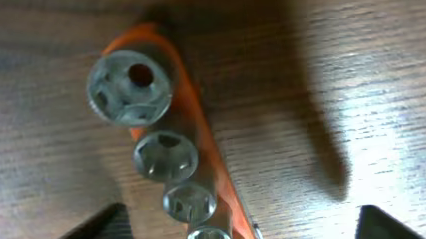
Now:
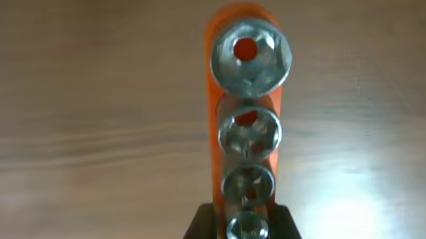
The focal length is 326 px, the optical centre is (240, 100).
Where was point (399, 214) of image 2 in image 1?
out of view
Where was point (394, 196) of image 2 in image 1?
out of view
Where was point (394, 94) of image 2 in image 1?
out of view
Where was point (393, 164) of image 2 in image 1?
out of view
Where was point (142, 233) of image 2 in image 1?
out of view
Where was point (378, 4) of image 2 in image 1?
out of view
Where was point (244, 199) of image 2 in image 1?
moved
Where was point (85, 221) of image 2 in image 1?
out of view
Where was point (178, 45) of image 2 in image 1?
out of view
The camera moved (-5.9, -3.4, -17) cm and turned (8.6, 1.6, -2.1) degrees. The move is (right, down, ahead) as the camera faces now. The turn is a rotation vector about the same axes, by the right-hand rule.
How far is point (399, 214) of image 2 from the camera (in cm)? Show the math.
Match in image 1: out of view, so can't triangulate
Depth ≈ 27.7 cm
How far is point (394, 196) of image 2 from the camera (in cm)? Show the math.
Match in image 1: out of view, so can't triangulate
Depth ≈ 27.2 cm
